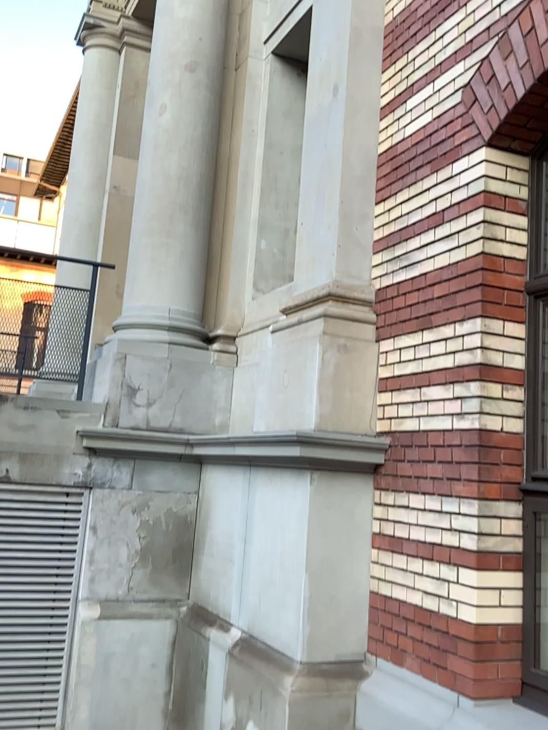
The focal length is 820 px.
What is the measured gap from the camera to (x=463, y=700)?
3.40 metres

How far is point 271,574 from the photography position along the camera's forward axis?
4338 mm

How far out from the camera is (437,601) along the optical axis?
11.8ft

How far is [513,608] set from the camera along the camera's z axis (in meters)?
3.29

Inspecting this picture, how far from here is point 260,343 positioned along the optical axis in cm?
476

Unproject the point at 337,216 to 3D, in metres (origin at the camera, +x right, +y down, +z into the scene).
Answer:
(0.35, -0.82, 4.45)

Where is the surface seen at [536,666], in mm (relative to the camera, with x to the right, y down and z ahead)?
(1106, 1264, 3513)

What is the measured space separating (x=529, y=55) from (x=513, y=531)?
1966mm

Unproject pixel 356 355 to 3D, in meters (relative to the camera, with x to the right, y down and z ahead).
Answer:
(0.43, -0.05, 4.23)

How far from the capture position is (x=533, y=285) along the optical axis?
356 cm

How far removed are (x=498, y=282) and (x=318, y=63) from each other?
210 centimetres

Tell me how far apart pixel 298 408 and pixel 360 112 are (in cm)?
168

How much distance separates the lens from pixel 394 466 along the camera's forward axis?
3973 millimetres

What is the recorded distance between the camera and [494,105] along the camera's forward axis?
3552 mm

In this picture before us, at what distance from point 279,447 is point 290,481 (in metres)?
0.19

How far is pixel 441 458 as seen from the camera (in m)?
3.67

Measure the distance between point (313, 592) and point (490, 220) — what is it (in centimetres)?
197
